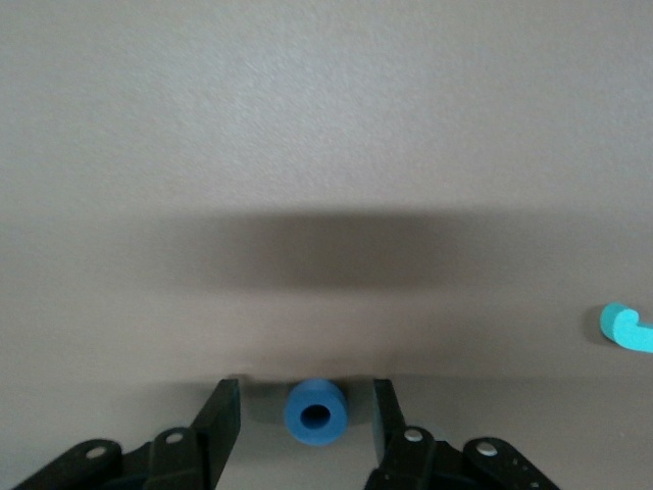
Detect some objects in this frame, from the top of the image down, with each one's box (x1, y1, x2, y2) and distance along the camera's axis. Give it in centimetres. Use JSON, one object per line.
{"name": "cyan curved plastic piece", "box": [600, 302, 653, 353], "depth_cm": 15.1}
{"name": "blue cylinder", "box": [285, 379, 348, 446], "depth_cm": 15.9}

